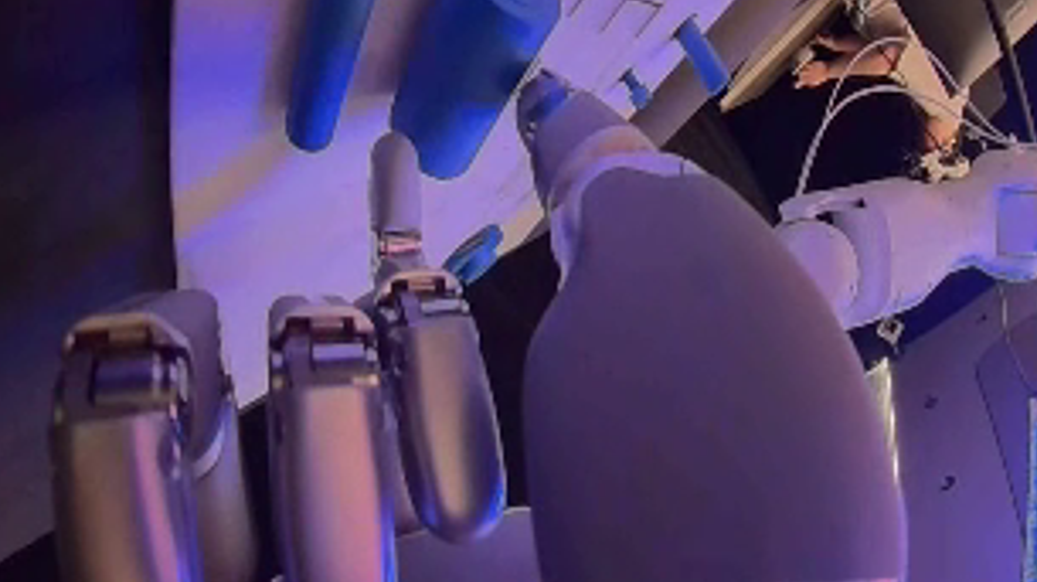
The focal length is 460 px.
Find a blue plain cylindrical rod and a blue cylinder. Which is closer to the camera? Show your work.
Blue plain cylindrical rod: at (695, 45), depth ≈ 25.6 cm
Blue cylinder: at (491, 15), depth ≈ 10.5 cm
Compare the depths: 10.5 < 25.6
Closer: blue cylinder
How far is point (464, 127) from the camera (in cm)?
13.2
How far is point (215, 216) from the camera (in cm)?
13.0
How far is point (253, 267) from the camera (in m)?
0.171
